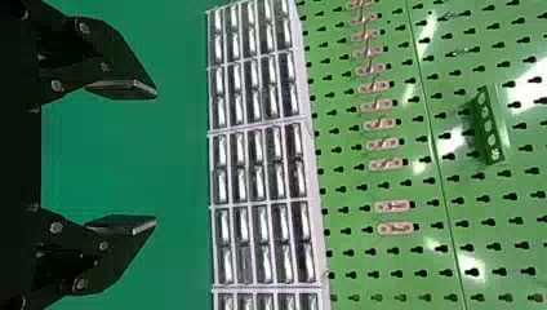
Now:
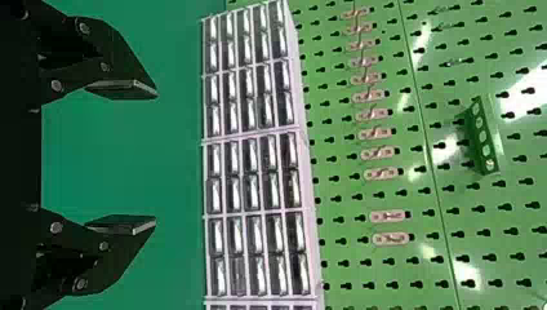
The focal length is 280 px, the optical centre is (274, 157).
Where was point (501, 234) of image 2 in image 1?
[506, 223]
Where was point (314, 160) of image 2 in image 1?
[318, 151]
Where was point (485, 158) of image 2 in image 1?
[491, 147]
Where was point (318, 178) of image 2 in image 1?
[322, 169]
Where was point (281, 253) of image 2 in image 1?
[287, 243]
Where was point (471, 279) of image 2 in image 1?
[475, 268]
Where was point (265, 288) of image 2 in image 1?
[271, 276]
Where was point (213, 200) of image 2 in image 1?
[219, 191]
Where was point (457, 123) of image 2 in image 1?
[462, 113]
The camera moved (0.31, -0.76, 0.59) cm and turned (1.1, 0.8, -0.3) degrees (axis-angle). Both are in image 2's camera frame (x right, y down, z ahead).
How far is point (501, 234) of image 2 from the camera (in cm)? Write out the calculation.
Same point in image 1: (506, 223)
Lens distortion: small
With the camera's turn undone = (506, 223) rotated by (-1.1, -0.8, 0.3) degrees = (500, 229)
Parallax in y = 229 - 234 = -5 px, too small to triangulate
Estimated depth: about 57.2 cm
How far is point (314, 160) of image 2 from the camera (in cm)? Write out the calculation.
Same point in image 1: (318, 151)
Lens distortion: small
With the camera's turn undone = (318, 151) rotated by (-1.1, -0.8, 0.3) degrees = (314, 157)
Parallax in y = 157 - 160 = -3 px, too small to triangulate
Estimated depth: about 71.2 cm
